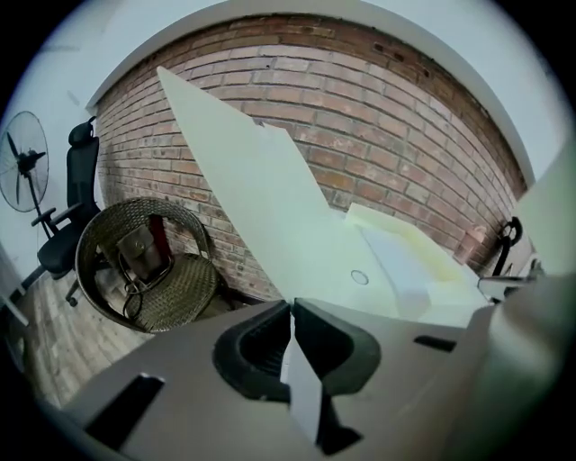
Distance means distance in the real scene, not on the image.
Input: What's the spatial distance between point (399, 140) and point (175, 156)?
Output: 87.0 centimetres
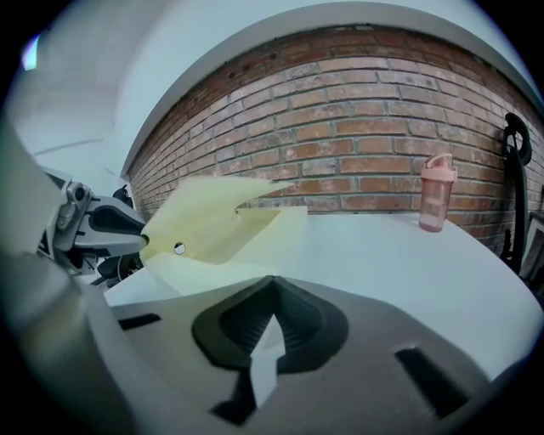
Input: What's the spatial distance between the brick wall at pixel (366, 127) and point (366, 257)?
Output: 36.2 centimetres
